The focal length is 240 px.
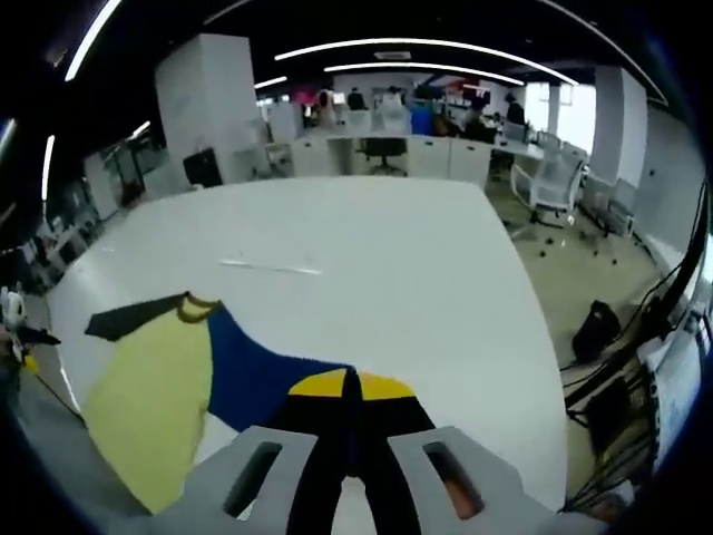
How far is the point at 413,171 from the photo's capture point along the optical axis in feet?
6.840

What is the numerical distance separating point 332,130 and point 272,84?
187.36 inches

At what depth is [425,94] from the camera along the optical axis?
4.487 m

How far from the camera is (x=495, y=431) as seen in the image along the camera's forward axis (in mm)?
210

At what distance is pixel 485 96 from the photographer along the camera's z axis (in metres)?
3.284

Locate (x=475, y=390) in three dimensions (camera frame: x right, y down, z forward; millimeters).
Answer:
(171, 171, 265)

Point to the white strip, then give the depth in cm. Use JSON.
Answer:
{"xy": [276, 269], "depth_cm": 51.0}

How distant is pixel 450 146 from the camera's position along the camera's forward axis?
5.984 ft

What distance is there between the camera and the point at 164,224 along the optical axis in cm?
85.5

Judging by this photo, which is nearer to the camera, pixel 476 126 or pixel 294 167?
pixel 476 126

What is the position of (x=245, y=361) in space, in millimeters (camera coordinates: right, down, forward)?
(-171, 150, 330)

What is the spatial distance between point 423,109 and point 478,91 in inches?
123.27

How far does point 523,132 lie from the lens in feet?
6.994

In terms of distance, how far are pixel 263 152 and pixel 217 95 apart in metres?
1.159

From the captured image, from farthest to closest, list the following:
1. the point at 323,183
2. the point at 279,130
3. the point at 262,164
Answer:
the point at 262,164 > the point at 279,130 > the point at 323,183

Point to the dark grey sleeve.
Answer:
[134,318]

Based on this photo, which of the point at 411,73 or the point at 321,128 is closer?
the point at 321,128

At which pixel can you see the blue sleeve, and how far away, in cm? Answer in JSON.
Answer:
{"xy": [262, 378], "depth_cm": 30.9}

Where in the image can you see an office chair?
[552, 184]

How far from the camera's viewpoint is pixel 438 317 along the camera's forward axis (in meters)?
0.375

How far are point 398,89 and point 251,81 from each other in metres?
3.850

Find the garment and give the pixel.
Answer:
[145,396]

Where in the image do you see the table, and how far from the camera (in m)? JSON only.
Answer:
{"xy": [423, 278], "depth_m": 0.450}
